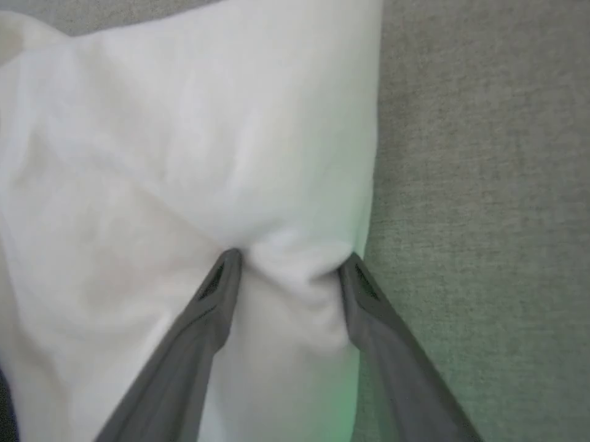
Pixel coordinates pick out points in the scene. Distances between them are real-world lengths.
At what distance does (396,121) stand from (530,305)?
72 millimetres

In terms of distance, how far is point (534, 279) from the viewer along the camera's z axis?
0.090 m

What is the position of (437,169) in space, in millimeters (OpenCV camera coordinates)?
(48, -17, 101)

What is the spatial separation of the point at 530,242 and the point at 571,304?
21 mm

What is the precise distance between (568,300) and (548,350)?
16 mm

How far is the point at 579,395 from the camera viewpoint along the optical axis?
8.4cm

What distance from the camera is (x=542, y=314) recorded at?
3.49 inches

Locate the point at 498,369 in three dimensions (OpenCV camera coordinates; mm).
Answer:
(62, 46, 91)

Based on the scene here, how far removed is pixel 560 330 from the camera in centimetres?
8.7

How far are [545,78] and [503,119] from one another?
0.054ft

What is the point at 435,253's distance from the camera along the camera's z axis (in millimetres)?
100

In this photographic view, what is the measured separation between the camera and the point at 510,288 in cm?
9.2

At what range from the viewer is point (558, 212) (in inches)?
3.50

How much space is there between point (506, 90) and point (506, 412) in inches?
3.95

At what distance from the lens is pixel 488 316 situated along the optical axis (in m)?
0.093

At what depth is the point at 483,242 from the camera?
95mm

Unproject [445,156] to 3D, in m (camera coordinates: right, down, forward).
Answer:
(0.050, -0.022, 0.100)
